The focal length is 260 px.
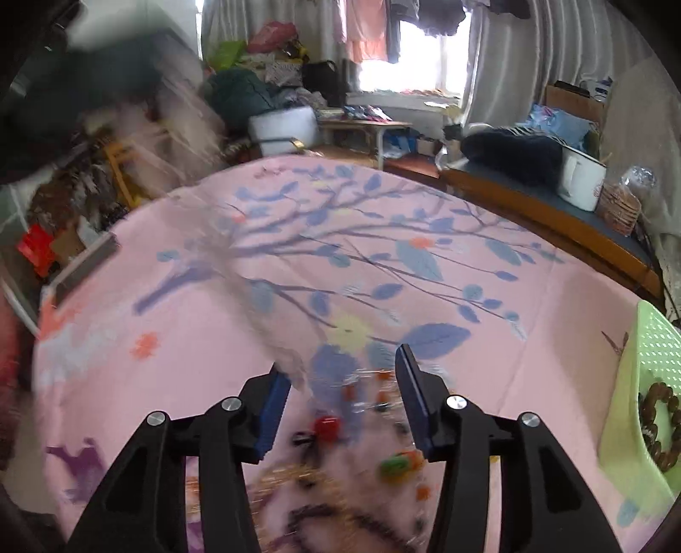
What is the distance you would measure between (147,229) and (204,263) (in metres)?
0.20

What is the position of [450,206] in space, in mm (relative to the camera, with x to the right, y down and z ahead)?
(149, -115, 328)

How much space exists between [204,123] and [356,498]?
1703 millimetres

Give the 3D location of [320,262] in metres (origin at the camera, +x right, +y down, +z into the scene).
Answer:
(-0.020, -0.025, 0.240)

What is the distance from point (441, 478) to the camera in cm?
10.2

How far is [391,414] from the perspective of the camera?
0.439 ft

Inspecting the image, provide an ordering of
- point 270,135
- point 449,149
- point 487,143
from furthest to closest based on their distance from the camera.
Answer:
point 270,135 > point 449,149 > point 487,143

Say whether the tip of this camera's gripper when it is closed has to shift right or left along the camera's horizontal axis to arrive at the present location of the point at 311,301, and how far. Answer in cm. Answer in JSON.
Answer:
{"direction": "left", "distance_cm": 2.5}

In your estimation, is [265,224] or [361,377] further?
[265,224]

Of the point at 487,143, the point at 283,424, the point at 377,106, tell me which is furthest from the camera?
the point at 377,106

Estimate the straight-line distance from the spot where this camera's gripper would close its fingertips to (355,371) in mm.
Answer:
32

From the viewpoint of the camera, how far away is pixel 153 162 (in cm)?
100.9

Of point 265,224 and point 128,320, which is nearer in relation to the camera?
point 128,320

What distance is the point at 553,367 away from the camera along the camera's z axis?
0.14 m

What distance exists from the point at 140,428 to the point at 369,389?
0.403ft

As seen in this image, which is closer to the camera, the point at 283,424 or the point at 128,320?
the point at 283,424

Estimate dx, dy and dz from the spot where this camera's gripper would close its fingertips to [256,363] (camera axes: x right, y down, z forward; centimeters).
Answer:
(-5.8, 1.3, 3.3)

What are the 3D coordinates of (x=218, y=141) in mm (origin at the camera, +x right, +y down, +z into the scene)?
(-748, -900, 1271)

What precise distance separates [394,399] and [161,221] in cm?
42.8

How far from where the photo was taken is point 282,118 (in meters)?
1.34

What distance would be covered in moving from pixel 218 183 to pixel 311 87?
1.96 m

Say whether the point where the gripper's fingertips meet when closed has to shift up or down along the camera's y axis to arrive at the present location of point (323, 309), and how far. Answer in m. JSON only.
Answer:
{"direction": "up", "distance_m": 0.022}

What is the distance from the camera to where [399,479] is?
4.15 inches

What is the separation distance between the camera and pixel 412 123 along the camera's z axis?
1585 mm

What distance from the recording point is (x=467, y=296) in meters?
0.20

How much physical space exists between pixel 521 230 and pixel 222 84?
1638mm

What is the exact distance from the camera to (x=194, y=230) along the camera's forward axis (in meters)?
0.31
